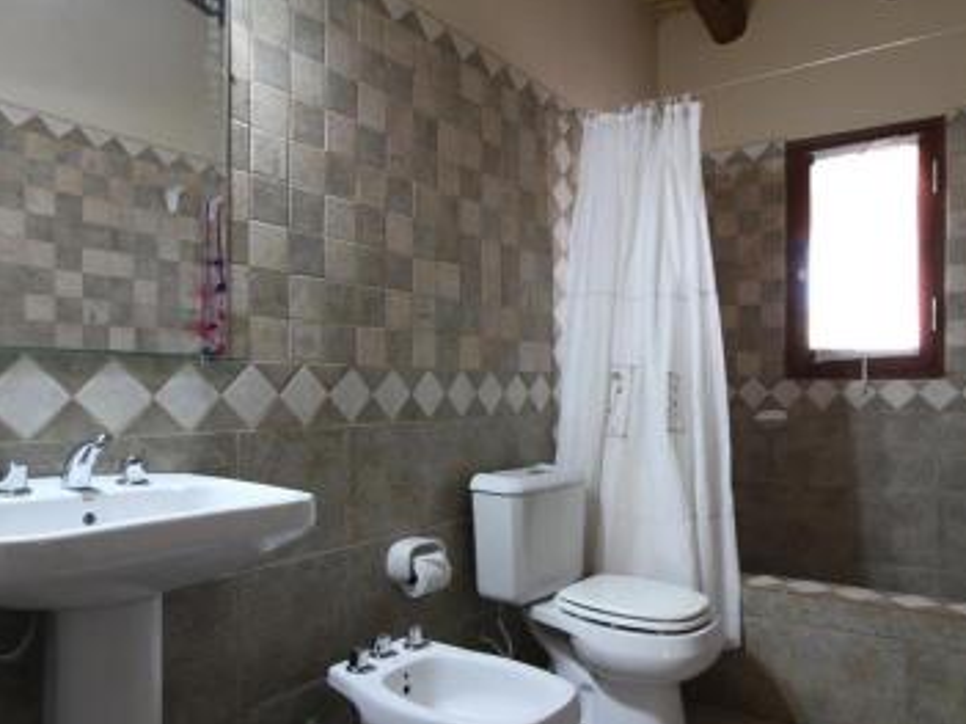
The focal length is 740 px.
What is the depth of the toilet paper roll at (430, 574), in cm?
193.7
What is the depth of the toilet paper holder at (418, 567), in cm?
196.2
